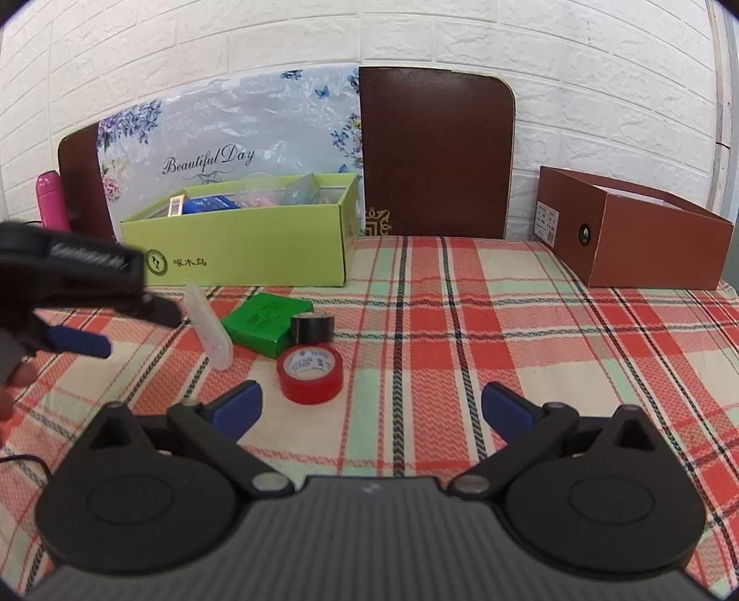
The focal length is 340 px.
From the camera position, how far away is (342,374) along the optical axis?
0.236 meters

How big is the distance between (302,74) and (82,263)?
412 millimetres

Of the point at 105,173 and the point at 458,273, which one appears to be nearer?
the point at 458,273

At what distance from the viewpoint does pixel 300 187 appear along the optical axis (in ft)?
1.318

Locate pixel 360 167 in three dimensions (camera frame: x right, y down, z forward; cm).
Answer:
(-1.4, -18.3, 45.5)

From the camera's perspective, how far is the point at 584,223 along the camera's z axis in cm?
33.5

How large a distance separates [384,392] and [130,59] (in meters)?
0.674

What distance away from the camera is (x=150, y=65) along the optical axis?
0.395m

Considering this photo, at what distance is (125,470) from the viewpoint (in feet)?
0.161

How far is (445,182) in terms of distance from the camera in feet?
1.498

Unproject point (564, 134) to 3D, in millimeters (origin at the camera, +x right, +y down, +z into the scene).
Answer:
(298, -252, 422)

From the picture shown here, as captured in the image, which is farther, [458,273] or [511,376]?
[458,273]

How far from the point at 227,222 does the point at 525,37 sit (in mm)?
482

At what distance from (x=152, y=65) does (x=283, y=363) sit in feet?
1.844

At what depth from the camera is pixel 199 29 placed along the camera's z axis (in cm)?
37.0

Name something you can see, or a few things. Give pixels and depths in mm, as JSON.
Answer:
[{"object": "red tape", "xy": [310, 373], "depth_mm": 228}, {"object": "brown box", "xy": [647, 236], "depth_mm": 296}]

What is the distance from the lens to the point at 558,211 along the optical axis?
0.398 metres

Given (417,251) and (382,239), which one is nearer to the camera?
(417,251)
